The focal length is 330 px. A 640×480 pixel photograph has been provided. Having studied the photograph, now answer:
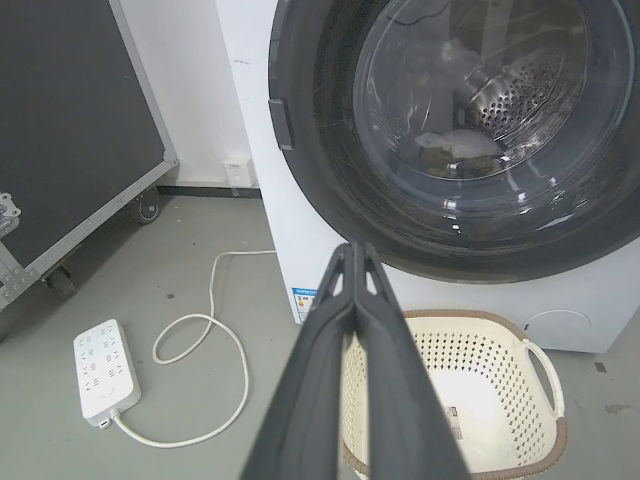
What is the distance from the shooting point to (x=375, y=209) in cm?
44.8

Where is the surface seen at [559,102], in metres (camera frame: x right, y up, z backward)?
(0.293, 0.170, -0.359)

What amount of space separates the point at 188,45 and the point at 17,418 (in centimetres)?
98.9

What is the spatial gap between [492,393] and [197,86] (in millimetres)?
1132

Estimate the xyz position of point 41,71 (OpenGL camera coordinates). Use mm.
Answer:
(-619, 377, -753)

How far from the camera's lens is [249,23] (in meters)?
0.373

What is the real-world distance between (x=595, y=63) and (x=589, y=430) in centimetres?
56.1

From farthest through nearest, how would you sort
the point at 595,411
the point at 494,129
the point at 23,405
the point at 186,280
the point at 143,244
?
the point at 143,244
the point at 186,280
the point at 23,405
the point at 595,411
the point at 494,129

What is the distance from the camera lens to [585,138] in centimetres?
35.8

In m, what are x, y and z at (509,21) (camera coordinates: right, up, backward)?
(0.206, 0.241, -0.322)

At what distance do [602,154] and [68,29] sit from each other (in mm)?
1107

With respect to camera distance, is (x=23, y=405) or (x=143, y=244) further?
(x=143, y=244)

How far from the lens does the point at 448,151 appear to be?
43.8 centimetres

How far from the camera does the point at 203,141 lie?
1164 millimetres

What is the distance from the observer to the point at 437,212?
1.480ft

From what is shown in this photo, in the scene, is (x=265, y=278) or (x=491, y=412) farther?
(x=265, y=278)

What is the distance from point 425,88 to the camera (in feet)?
1.303

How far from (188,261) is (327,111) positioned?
761 mm

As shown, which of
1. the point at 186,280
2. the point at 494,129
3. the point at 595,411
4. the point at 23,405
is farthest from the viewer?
the point at 186,280

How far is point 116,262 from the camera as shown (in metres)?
1.064

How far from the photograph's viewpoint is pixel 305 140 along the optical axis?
0.413 m

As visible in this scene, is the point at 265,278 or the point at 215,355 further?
the point at 265,278

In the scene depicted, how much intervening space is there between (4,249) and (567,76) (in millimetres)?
1049
